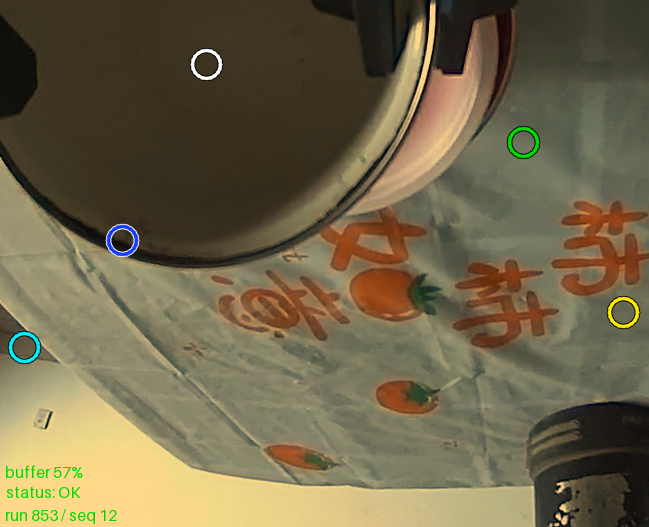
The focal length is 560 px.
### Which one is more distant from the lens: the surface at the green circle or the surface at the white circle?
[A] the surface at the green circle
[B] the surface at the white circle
[A] the surface at the green circle

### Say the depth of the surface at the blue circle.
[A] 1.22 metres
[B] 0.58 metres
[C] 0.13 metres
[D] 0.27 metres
[C] 0.13 metres

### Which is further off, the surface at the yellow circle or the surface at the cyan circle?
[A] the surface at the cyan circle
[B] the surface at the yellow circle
[A] the surface at the cyan circle

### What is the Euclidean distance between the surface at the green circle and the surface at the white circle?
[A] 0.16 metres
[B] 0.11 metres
[A] 0.16 metres

